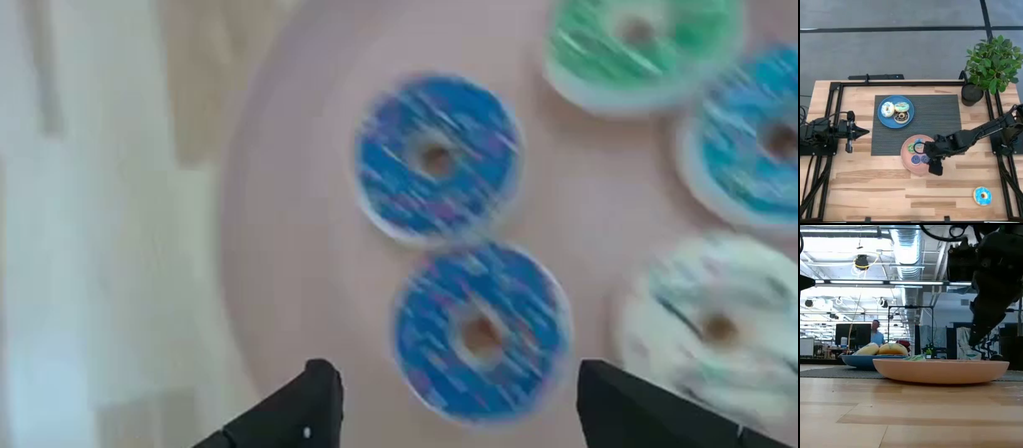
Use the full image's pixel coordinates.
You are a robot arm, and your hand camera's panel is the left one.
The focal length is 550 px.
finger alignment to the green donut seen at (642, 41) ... right: 4.6 cm, up: 6.6 cm
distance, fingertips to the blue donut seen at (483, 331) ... 3.8 cm
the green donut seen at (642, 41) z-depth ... 13.3 cm
